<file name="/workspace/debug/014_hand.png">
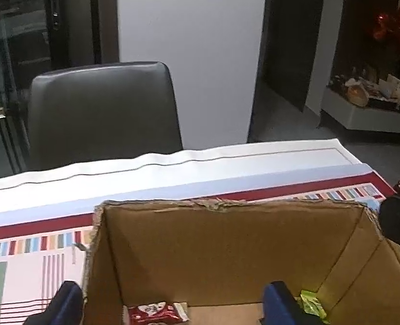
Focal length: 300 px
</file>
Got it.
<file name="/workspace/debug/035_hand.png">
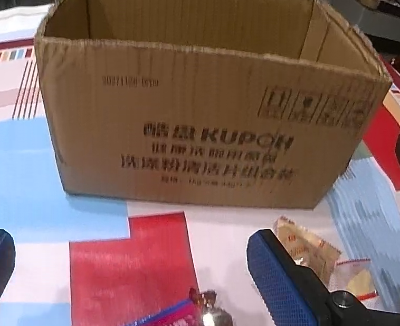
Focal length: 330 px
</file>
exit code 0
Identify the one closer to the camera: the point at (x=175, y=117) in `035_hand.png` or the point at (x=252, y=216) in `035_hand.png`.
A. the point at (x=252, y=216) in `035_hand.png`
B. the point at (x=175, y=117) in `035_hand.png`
B
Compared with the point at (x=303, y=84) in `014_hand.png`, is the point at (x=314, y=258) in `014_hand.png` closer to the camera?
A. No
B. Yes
B
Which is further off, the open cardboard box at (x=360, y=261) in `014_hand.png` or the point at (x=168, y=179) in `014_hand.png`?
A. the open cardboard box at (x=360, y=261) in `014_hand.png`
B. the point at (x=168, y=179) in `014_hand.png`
B
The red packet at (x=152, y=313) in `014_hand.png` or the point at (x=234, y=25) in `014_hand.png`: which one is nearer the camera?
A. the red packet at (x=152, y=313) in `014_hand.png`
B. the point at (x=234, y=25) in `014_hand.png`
A
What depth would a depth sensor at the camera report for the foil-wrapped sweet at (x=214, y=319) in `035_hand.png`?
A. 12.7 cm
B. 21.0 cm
B
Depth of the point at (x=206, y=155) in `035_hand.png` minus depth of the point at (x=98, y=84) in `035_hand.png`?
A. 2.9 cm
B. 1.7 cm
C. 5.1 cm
C
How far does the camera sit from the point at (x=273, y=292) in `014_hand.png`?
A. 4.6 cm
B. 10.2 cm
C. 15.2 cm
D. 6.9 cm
B
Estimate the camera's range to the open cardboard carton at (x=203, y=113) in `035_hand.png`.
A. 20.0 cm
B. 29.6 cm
A
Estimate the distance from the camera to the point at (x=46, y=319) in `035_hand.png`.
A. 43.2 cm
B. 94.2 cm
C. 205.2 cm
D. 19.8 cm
D
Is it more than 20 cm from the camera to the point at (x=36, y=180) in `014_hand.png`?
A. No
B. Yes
B
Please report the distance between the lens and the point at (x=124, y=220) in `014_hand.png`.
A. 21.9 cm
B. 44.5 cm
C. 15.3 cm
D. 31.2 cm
A
